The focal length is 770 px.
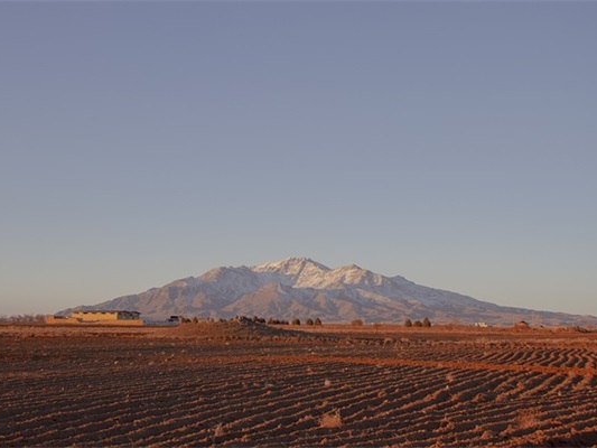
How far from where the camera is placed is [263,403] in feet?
64.8

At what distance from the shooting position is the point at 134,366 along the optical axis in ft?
108

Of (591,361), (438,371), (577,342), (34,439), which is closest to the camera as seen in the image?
(34,439)

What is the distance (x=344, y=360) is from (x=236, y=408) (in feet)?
64.5

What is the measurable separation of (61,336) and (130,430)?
56.0 meters

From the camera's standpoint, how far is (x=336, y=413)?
1719cm

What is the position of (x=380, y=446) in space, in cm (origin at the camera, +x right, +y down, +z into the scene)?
(148, 401, 1389)

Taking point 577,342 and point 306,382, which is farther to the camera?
point 577,342

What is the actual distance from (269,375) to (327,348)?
23972 mm

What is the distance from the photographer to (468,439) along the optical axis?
48.3 feet

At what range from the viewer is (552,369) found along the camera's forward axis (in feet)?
108

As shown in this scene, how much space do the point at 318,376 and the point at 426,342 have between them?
125 feet

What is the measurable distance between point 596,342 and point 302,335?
91.4ft

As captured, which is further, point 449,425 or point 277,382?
point 277,382

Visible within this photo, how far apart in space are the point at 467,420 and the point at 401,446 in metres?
3.72

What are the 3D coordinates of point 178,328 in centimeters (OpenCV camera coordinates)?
(-1182, 1033, 7581)

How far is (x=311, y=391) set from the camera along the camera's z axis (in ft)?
74.5

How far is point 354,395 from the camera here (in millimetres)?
21648

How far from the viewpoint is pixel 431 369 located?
32.3 meters

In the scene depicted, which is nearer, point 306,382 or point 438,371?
point 306,382

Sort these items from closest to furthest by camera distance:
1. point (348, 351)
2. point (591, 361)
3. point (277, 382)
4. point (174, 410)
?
point (174, 410), point (277, 382), point (591, 361), point (348, 351)

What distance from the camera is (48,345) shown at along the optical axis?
171ft

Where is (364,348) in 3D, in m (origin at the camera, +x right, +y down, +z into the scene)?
(4.49, 8.50, 52.34)
